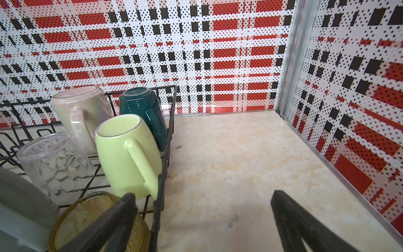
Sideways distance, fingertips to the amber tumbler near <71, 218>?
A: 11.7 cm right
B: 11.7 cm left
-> B
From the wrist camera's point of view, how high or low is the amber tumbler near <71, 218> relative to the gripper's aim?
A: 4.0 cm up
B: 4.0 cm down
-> B
